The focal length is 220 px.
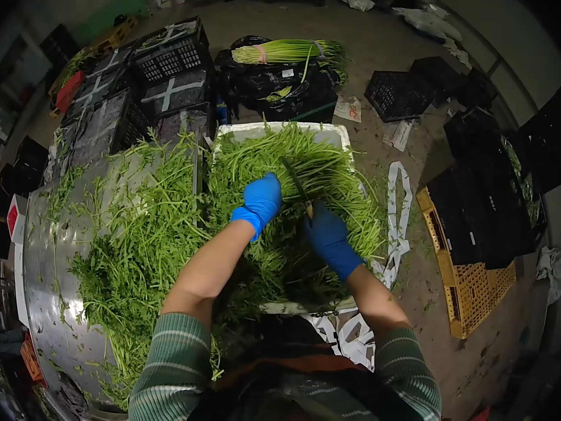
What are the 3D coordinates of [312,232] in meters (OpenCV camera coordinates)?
(0.059, 0.041, 0.395)

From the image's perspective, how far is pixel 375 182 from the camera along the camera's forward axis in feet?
4.562

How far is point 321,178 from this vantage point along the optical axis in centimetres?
47.3

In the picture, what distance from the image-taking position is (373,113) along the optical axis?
155.8 cm

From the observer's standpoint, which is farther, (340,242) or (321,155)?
(321,155)

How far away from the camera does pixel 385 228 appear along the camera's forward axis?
1.333 metres

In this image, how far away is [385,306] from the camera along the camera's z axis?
1.019 feet

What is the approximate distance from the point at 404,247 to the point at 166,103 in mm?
1776

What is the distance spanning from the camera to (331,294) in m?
0.564

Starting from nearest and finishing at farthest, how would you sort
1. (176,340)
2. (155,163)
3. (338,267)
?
(176,340)
(338,267)
(155,163)

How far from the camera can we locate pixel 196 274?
0.272 m

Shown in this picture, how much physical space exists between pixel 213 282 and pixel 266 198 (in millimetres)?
182

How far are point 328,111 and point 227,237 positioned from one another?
1259 millimetres

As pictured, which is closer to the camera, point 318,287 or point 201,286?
point 201,286

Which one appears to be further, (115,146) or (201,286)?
(115,146)

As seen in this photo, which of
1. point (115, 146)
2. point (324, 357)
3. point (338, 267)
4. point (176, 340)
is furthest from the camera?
point (115, 146)

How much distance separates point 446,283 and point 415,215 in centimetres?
58.7

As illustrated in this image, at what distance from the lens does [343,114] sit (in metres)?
1.552

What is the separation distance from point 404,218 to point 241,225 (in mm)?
1360

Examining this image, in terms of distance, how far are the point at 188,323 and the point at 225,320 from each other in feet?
1.131

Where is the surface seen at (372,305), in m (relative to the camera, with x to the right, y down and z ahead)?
(0.162, 0.163, 0.323)

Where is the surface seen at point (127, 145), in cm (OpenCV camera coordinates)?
(-69.7, -30.5, 77.1)

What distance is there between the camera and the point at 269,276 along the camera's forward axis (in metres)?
0.566
